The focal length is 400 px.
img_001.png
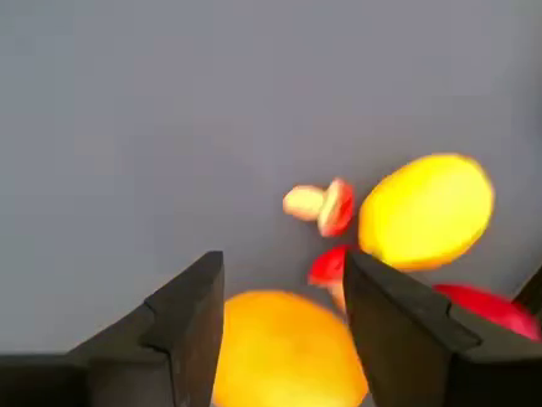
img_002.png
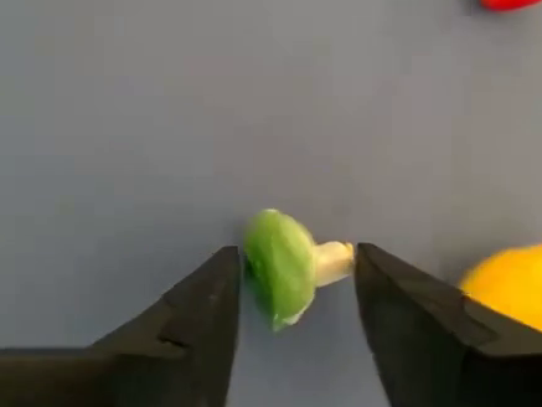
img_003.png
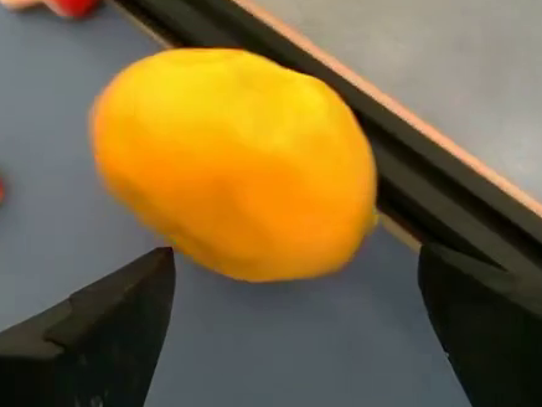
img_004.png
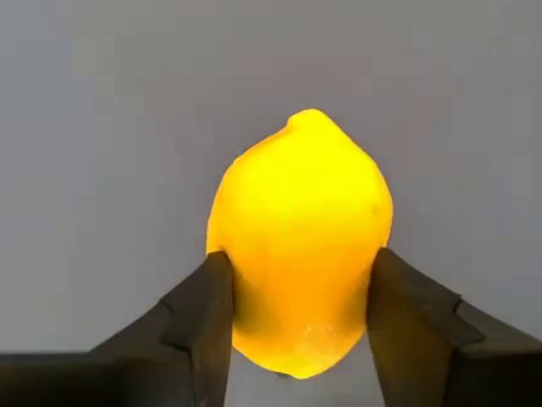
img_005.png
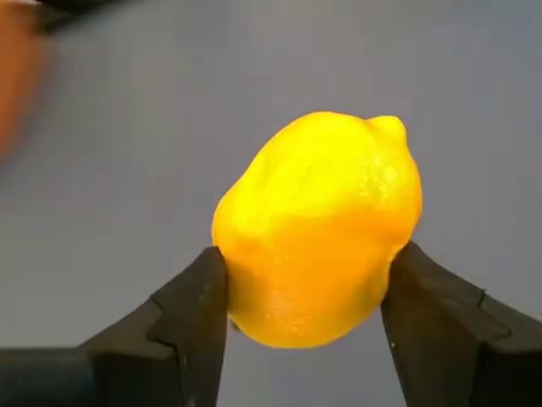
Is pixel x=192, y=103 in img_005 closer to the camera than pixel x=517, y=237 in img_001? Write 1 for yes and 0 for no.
0

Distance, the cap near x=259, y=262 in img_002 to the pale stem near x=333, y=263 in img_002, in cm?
2 cm

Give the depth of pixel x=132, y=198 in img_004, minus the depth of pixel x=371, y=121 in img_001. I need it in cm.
-6 cm

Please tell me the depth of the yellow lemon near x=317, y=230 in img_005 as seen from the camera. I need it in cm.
9 cm

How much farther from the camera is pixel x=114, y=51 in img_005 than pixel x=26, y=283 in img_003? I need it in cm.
26 cm

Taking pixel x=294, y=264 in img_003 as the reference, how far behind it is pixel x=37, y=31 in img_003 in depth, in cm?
7 cm

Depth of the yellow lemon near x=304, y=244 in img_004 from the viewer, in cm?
9 cm

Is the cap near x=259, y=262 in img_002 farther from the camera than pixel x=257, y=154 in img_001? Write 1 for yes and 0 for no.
0

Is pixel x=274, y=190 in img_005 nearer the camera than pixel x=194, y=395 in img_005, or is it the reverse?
pixel x=194, y=395 in img_005

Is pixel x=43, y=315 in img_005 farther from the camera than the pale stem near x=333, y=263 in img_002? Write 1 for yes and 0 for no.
1

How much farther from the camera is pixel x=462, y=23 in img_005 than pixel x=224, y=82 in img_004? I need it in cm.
13 cm

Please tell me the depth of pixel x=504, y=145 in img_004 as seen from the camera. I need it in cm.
15 cm

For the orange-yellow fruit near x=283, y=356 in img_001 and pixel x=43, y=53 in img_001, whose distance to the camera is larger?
pixel x=43, y=53 in img_001

